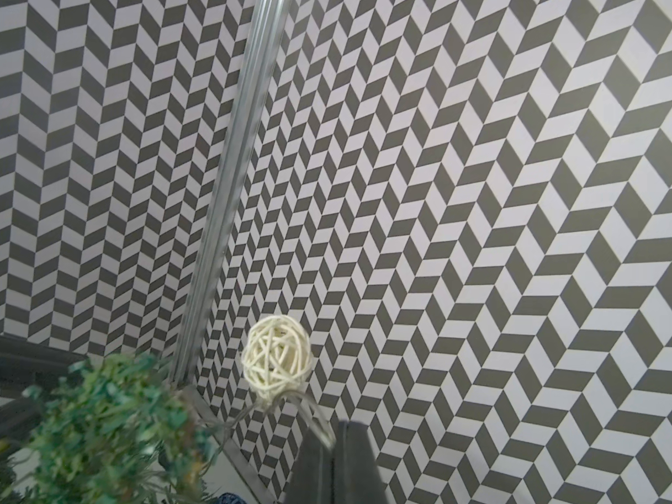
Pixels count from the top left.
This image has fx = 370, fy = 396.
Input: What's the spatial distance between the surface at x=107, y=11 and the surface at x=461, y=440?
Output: approx. 591 mm
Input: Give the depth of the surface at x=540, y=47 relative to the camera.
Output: approx. 360 mm
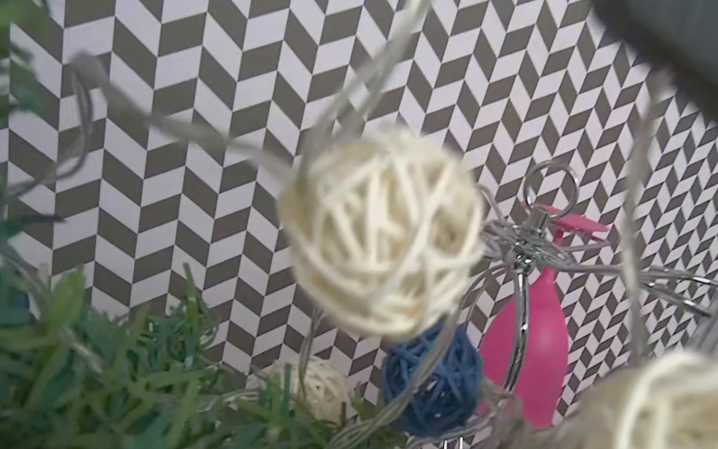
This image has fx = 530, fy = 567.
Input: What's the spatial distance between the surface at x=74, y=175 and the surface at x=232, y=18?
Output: approx. 148 mm
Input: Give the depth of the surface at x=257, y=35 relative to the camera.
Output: approx. 393 mm
